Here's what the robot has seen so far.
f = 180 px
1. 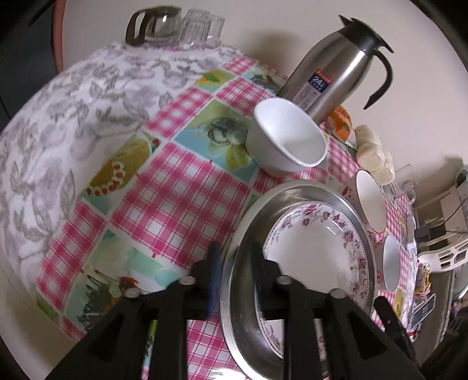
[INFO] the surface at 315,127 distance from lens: 236 millimetres
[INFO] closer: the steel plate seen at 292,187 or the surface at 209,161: the steel plate seen at 292,187
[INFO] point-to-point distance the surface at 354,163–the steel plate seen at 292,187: 312 millimetres
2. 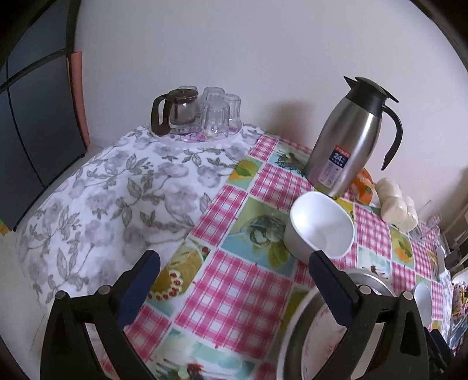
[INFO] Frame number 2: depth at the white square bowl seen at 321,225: 293 millimetres
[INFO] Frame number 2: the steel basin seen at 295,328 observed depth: 141 millimetres
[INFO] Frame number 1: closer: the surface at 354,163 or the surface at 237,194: the surface at 237,194
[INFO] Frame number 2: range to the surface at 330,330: 163 millimetres
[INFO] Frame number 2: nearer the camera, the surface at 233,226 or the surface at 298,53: the surface at 233,226
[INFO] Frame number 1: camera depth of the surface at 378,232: 212 millimetres
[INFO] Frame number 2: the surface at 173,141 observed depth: 404 millimetres
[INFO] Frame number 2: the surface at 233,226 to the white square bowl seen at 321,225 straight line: 157 millimetres
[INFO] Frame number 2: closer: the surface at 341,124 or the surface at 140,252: the surface at 140,252
